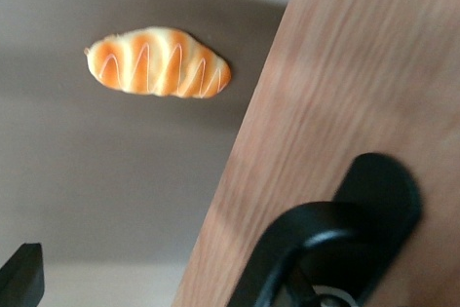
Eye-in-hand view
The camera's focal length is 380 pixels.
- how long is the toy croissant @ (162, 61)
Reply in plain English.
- Around 13.1 cm long.
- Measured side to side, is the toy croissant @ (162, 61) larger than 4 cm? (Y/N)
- Y
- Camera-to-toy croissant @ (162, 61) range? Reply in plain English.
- It's 32.8 cm away.
